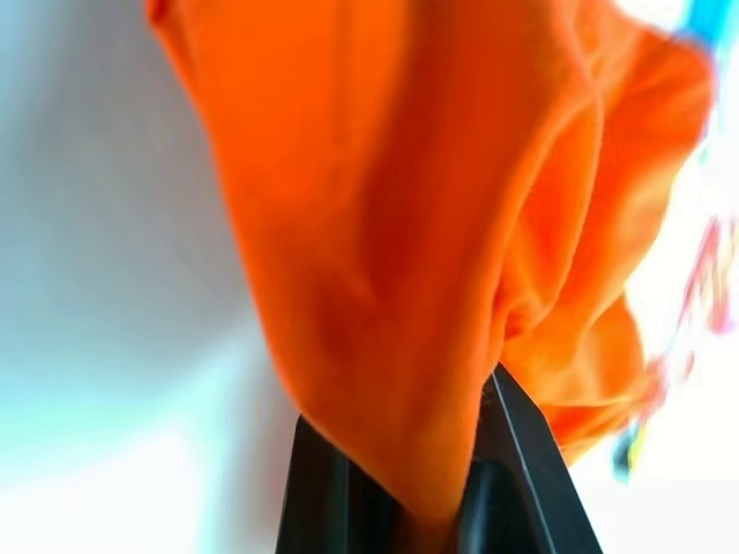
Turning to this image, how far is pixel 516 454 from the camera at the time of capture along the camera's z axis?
0.198 feet

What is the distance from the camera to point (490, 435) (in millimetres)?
64

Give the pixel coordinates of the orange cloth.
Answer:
(416, 266)

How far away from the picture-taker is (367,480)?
60 mm

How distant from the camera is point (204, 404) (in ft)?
0.32

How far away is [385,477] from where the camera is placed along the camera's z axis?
0.201 ft

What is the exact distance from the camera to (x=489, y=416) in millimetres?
66
